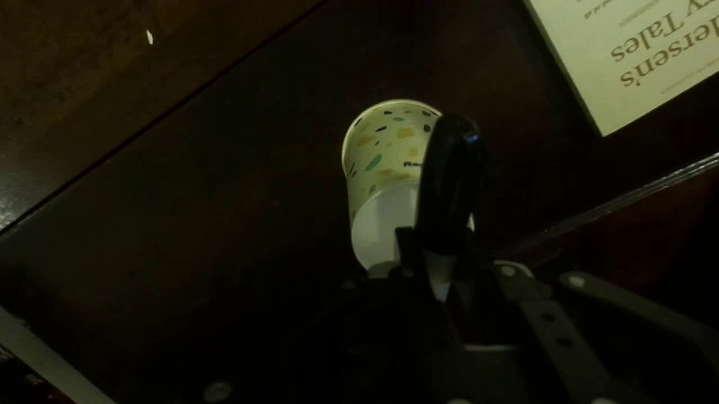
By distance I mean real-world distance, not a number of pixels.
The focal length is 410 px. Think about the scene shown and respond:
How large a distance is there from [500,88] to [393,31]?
8.1cm

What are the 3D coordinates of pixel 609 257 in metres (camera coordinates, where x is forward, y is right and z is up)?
(0.323, 0.196, -0.044)

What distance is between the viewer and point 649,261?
32.3cm

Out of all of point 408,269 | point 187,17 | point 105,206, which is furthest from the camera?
point 105,206

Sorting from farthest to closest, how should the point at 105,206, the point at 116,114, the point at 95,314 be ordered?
1. the point at 95,314
2. the point at 105,206
3. the point at 116,114

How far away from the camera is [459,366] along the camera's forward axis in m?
0.079

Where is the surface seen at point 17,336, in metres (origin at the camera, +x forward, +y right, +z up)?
(0.382, -0.313, -0.123)

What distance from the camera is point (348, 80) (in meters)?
0.282

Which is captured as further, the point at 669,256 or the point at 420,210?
the point at 669,256

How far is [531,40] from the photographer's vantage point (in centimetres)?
26.3

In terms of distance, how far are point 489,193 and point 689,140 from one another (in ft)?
0.449

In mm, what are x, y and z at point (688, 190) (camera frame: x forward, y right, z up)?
(293, 234, 8)

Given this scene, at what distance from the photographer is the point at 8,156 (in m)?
0.330

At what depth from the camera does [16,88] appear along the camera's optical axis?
30.8cm

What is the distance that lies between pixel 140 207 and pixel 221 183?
74 millimetres

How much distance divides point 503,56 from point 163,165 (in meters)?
0.258

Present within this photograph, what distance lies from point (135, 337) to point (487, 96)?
1.253 feet

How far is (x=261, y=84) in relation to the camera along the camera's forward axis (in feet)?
0.944

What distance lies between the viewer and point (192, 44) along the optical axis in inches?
11.11

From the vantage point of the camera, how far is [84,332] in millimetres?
398

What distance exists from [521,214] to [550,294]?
0.688ft

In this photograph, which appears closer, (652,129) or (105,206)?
(652,129)

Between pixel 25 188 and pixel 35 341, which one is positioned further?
pixel 35 341
